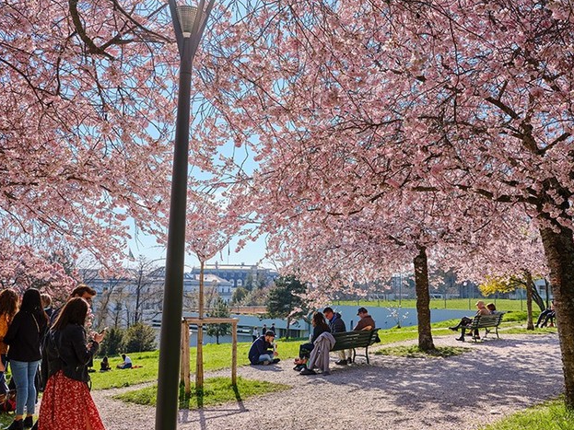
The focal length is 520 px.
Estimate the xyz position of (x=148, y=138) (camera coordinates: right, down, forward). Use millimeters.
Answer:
(-2017, -1132, 7748)

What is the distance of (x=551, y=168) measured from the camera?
646 cm

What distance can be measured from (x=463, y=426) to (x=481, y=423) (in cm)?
31

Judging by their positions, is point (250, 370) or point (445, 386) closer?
point (445, 386)

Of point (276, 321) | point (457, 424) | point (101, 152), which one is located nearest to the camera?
point (457, 424)

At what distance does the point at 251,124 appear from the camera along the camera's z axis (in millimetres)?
7010

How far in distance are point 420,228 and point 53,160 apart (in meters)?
10.1

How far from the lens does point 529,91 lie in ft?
18.2

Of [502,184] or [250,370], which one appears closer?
[502,184]

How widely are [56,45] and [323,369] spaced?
8866mm

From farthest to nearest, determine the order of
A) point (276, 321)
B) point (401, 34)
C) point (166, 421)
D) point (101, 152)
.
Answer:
point (276, 321) → point (101, 152) → point (401, 34) → point (166, 421)

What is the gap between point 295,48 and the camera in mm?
5822

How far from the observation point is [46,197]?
30.9ft

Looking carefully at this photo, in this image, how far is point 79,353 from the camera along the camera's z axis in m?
5.36

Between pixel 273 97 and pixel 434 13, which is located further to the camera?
pixel 273 97

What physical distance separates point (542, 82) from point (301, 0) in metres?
3.42

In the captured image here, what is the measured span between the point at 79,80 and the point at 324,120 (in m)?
3.40

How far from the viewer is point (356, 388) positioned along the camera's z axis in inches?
397

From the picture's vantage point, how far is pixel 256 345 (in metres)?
14.1

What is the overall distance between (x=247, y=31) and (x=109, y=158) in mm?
3445

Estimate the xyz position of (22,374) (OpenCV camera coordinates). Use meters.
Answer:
(-3.36, 2.02, 7.02)

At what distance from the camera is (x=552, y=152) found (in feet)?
22.0

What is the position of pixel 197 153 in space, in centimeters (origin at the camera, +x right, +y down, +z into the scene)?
(-136, -96, 805)
